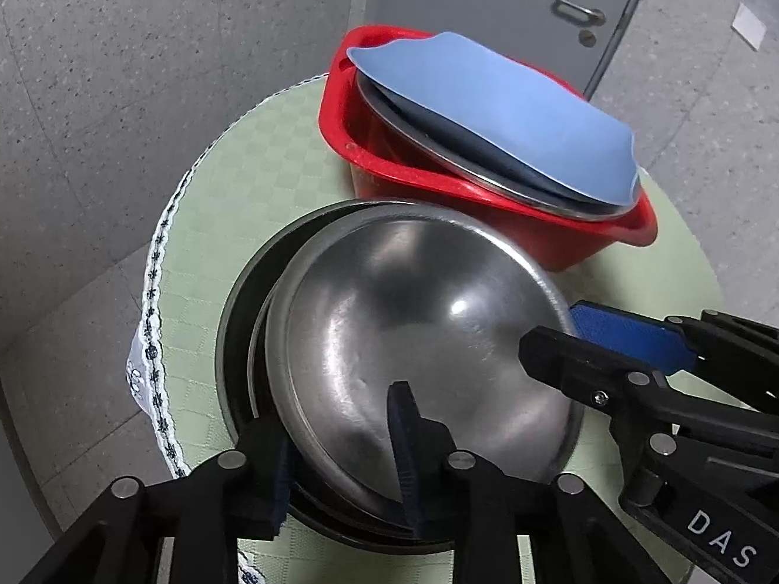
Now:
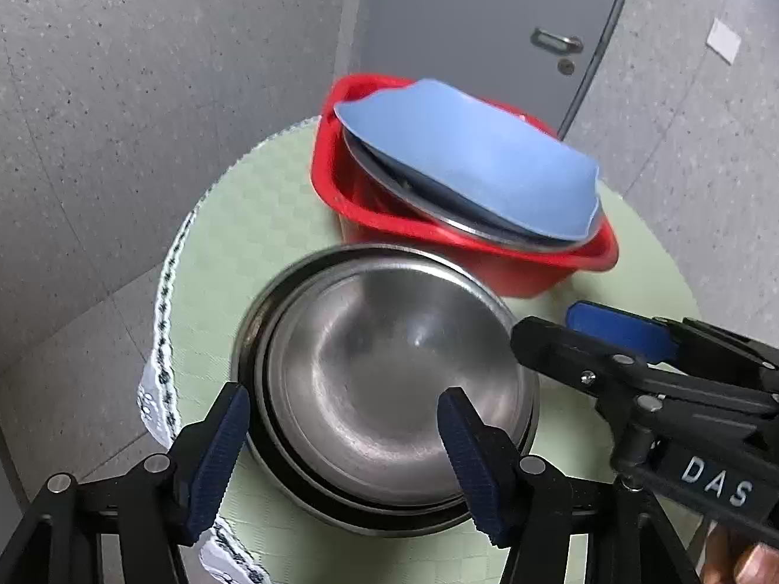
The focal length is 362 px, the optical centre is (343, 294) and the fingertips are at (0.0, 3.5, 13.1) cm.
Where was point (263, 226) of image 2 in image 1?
[267, 183]
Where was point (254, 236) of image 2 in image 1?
[256, 194]
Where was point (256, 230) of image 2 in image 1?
[259, 188]
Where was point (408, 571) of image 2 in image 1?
[418, 575]
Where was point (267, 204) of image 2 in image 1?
[272, 160]
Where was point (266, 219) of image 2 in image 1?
[271, 176]
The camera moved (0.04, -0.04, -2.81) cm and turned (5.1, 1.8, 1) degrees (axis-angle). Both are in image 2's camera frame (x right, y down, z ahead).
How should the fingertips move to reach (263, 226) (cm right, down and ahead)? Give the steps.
Same point in image 1: (267, 183)
Lens distortion: small
Corrected for the turn = (267, 183) rotated by (-5.1, -1.8, -1) degrees = (255, 218)
Shift in x = 255 - 263 = -8 px, too small to triangulate
Depth ≈ 27.2 cm
Right of the camera ≈ -6.2 cm
Down from the camera ≈ -5.3 cm
From the fingertips = (right, down, depth) - fingertips = (-6.2, -5.3, 27.2) - (0.0, 3.5, 13.1) = (-6.2, -8.8, 14.1) cm
Between the fingers? no
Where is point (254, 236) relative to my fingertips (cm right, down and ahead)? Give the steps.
Same point in image 1: (256, 194)
Lens distortion: small
Corrected for the turn = (256, 194) rotated by (-5.1, -1.8, -1) degrees = (244, 229)
Shift in x = 244 - 254 = -10 px
Pixels from centre = 244 - 343 = -99 px
Depth = (focal length · move right - pixels from centre · move ahead) / shift = (362 · 0.04 - (-99) · (-2.81)) / (-10) = (14.48 - 278.19) / (-10) = -263.71 / (-10) = 26.4 cm
Right of the camera ≈ -6.7 cm
Down from the camera ≈ -4.4 cm
From the fingertips = (right, down, depth) - fingertips = (-6.7, -4.4, 26.4) - (0.0, 3.5, 13.1) = (-6.7, -7.9, 13.3) cm
Between the fingers? no
